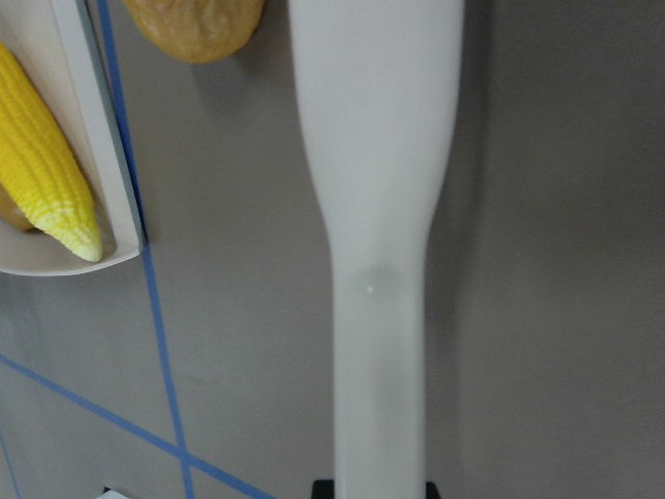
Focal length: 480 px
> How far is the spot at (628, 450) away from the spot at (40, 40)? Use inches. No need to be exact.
15 inches.
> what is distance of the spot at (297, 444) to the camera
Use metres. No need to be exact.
0.27 metres.
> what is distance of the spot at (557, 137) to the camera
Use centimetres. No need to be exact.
15 centimetres.
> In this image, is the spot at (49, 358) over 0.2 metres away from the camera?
Yes.
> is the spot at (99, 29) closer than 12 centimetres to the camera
No.
